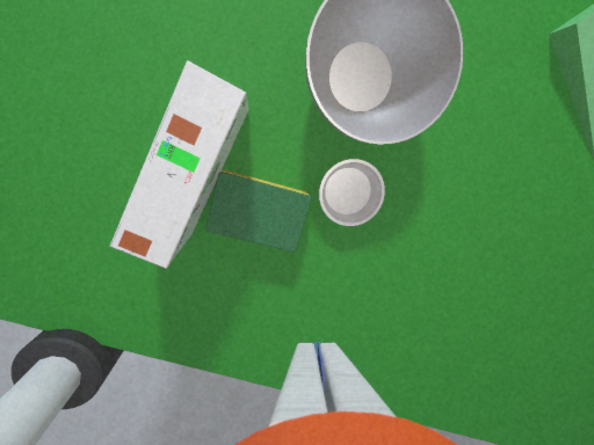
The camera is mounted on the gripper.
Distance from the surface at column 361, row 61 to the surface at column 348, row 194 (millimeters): 135mm
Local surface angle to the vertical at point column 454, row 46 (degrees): 5°
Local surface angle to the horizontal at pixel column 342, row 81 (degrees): 0°
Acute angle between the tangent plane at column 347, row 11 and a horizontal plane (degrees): 61°
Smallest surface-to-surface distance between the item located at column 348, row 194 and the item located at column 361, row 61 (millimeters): 26mm
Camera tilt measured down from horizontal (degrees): 75°
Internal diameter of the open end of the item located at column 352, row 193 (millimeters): 65mm
